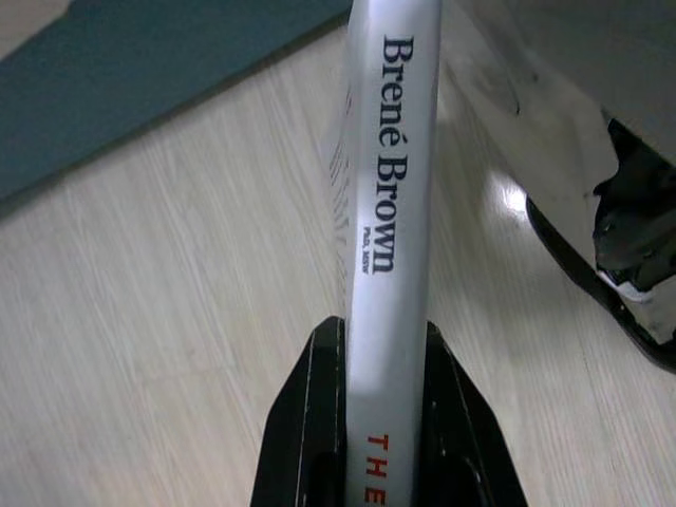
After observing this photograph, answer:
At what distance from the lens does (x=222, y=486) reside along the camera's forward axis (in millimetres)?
573

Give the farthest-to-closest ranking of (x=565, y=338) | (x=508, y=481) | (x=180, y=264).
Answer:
(x=180, y=264) > (x=565, y=338) > (x=508, y=481)

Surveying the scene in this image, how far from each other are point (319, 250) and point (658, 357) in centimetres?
31.9

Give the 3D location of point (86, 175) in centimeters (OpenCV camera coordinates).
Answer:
(-33.0, -10.0, 55.4)

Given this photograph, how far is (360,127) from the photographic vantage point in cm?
7.0

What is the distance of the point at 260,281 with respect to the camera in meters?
0.493

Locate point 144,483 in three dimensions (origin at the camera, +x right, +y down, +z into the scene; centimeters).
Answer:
(-28.9, 34.1, 63.0)

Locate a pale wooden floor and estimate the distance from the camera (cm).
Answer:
(158, 317), 56.2 cm

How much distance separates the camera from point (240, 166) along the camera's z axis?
0.472 meters

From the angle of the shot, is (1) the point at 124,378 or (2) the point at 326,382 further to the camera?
(1) the point at 124,378

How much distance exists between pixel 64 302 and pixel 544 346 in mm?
635

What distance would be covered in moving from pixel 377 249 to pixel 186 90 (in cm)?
43.1

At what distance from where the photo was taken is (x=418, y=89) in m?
0.067

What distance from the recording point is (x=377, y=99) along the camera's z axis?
6.8cm

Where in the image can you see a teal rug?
[137,74]

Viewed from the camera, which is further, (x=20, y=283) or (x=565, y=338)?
(x=20, y=283)

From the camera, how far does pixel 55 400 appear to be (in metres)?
0.673

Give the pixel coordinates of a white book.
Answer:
(393, 158)

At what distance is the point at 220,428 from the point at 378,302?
56.0 cm

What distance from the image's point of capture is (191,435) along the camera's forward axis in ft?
1.895
